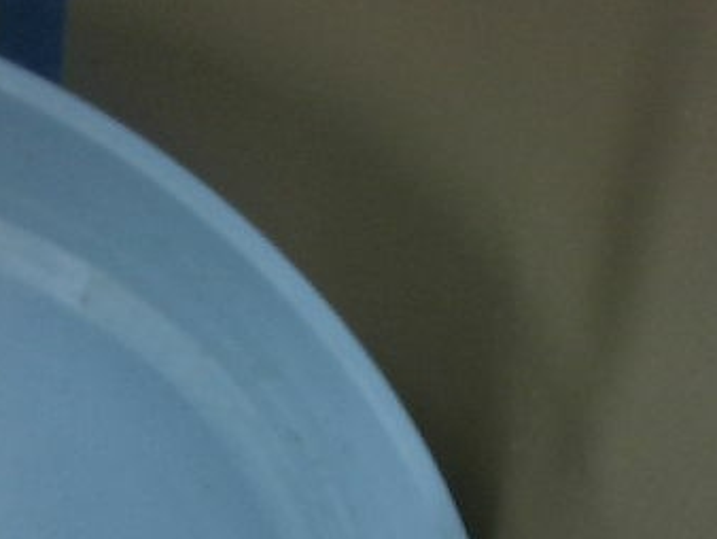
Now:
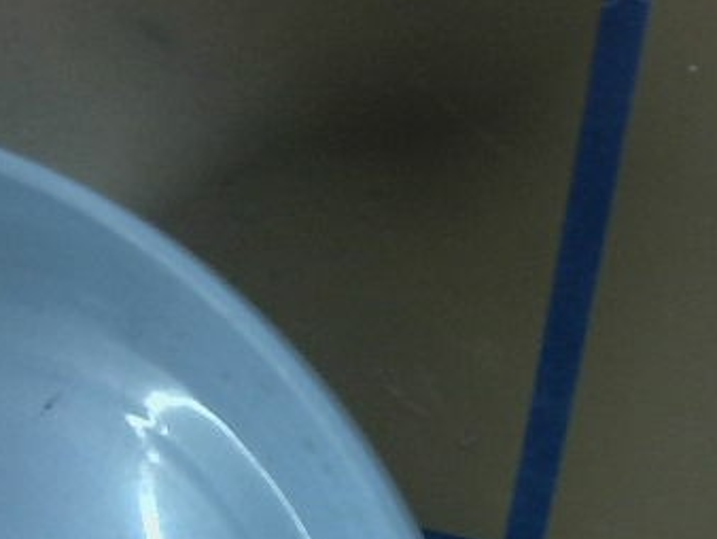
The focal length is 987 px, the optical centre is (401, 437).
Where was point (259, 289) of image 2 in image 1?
out of view
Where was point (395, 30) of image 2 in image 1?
out of view
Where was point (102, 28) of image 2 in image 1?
out of view
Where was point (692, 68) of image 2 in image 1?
out of view
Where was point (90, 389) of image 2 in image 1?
out of view
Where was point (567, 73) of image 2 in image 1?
out of view
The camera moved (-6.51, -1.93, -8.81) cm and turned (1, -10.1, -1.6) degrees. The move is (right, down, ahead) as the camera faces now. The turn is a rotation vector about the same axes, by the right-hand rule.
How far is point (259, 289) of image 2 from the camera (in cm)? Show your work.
Match in image 1: out of view, so can't triangulate
Depth ~ 24.6 cm
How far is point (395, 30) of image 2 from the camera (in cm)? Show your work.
Match in image 1: out of view, so can't triangulate
Depth ~ 22.3 cm
